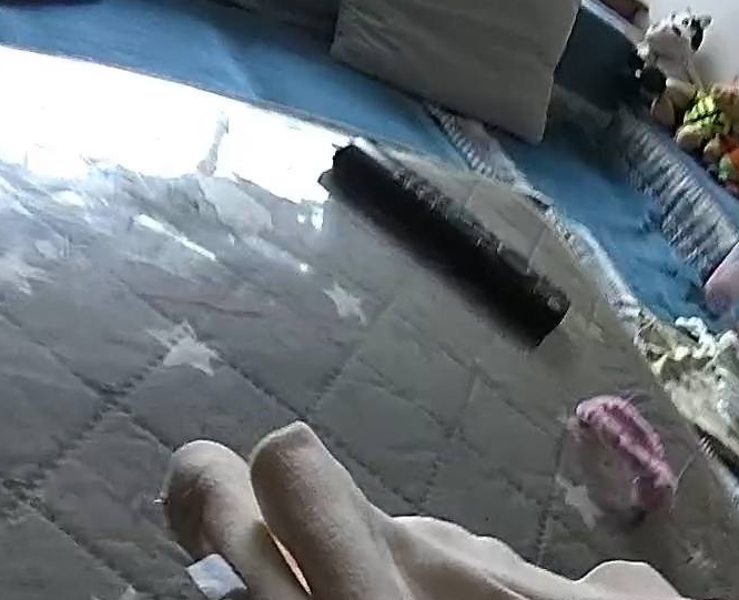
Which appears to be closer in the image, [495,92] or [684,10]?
[495,92]

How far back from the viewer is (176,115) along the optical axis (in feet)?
1.451

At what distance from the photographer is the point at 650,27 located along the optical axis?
228.1cm

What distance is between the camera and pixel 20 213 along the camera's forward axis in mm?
317

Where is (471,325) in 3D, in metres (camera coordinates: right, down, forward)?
(0.054, 0.013, 0.442)

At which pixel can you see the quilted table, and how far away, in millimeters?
[22,321], 274 millimeters

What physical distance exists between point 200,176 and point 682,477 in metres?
0.318

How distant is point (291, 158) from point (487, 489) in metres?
0.231

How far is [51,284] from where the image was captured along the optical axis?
29.6 centimetres

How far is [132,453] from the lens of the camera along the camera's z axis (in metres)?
0.256

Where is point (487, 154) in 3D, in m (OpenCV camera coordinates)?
(0.249, -0.321, 1.765)

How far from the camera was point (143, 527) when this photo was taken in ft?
0.778

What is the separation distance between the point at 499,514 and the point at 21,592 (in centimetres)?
20.3

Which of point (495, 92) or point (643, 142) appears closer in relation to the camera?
point (495, 92)

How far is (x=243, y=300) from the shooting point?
0.349 meters

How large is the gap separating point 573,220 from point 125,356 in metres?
1.534

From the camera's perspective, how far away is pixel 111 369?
0.278 metres

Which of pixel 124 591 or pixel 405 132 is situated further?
pixel 405 132
